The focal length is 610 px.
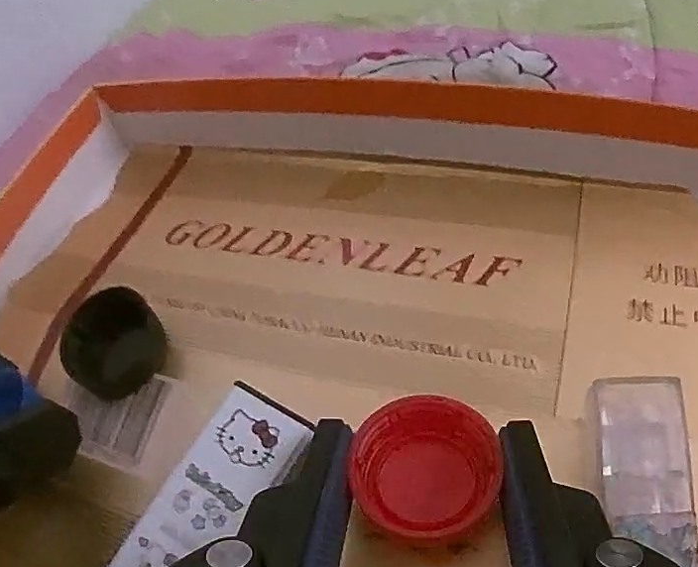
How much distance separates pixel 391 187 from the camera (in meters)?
0.195

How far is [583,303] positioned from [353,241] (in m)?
0.070

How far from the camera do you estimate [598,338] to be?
146mm

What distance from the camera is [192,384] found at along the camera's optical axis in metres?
0.160

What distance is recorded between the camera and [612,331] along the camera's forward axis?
5.78 inches

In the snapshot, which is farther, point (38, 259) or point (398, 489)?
point (38, 259)

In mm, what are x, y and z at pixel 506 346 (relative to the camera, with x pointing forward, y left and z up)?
(150, -39, -16)

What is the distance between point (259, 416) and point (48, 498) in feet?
0.234

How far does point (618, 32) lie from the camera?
0.786 ft

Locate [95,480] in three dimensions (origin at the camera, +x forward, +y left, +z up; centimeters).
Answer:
(14.8, 6.9, -5.2)

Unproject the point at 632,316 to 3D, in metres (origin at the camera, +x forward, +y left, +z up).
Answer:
(0.148, -0.074, -0.009)

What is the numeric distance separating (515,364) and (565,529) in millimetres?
66

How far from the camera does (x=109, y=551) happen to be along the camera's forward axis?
0.135m

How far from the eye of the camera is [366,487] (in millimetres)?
117

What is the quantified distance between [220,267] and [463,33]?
15.4cm

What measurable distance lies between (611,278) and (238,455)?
10.8 cm

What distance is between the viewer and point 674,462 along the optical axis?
0.102 meters

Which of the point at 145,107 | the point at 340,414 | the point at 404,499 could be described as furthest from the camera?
the point at 145,107

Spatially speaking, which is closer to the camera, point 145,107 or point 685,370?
point 685,370

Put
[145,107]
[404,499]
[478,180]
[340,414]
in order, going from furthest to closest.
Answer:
[145,107]
[478,180]
[340,414]
[404,499]

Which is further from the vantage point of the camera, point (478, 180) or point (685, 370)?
point (478, 180)

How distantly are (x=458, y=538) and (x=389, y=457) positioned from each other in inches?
0.87

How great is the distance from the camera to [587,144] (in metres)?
0.172
